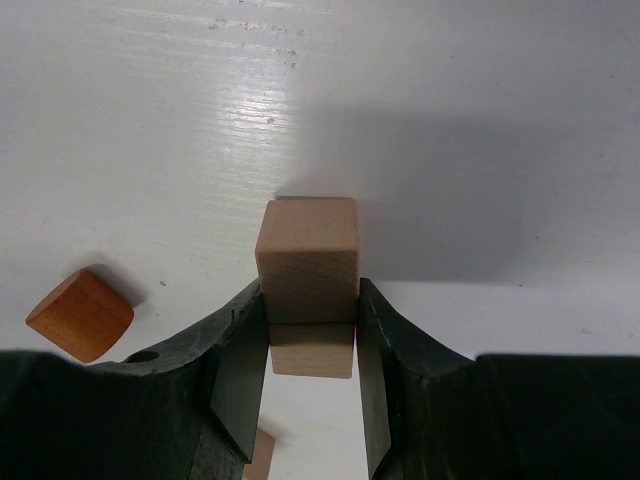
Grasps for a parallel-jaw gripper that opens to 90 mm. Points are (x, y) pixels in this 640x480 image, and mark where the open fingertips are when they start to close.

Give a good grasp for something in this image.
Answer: [[32, 265], [149, 335]]

